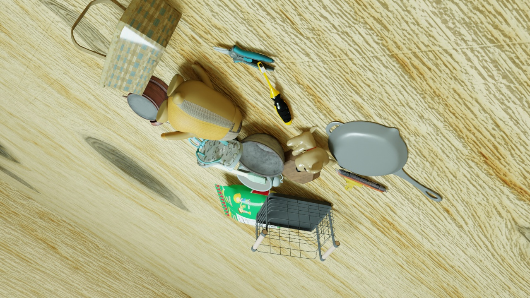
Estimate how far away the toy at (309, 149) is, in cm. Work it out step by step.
Edge pixels: (298, 135), (319, 172)
Physical size ~ 10.7 cm
Size in the image = sqrt((319 - 298)**2 + (172 - 135)**2) = 43 px
Focal length ~ 380 px
Distance = focal length * physical size / size in the image = 380 * 10.7 / 43 = 94.6 cm
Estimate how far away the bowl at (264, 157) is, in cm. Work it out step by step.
Edge pixels: (239, 159), (284, 159)
Physical size ~ 12.4 cm
Size in the image = 284 - 239 = 45 px
Distance = focal length * physical size / size in the image = 380 * 12.4 / 45 = 104.7 cm
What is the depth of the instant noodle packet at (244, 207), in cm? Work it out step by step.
Edge pixels: (215, 187), (261, 206)
Physical size ~ 16.9 cm
Size in the image = sqrt((261 - 215)**2 + (206 - 187)**2) = 50 px
Distance = focal length * physical size / size in the image = 380 * 16.9 / 50 = 128.4 cm
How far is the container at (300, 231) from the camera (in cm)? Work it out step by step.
Edge pixels: (255, 231), (339, 242)
Physical size ~ 26.1 cm
Size in the image = sqrt((339 - 255)**2 + (242 - 231)**2) = 85 px
Distance = focal length * physical size / size in the image = 380 * 26.1 / 85 = 116.7 cm
